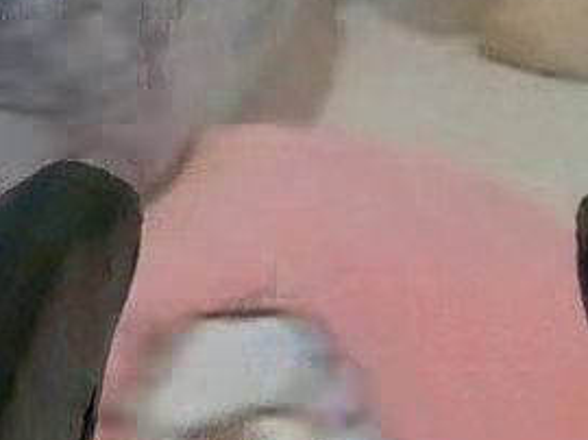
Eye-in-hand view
Q1. I want to know how far point column 151, row 70 is from the camera. Answer in a sentence.
A1. The depth is 384 millimeters.

Q2. Find the depth of point column 480, row 88. Answer in a sentence.
A2. It's 1013 millimeters away.

Q3. Compute the depth of point column 55, row 123 in camera coordinates. Tell me briefly.
A3. Depth: 274 millimeters.

Q4. Work out how far point column 144, row 369 is from point column 480, row 88. Tell me briefly.
A4. roughly 853 millimeters

Q5. Of point column 144, row 369 and point column 460, row 190, which is a longer way from the camera? Answer in a sentence.
A5. Point column 460, row 190 is the farther one.

Q6. So how far away from us is point column 441, row 197 in this picture? Answer in a sentence.
A6. I'd say 399 millimeters.

Q7. Distance of point column 55, row 123 relative to point column 441, row 197? Tell me briefly.
A7. Straight line: 189 millimeters.

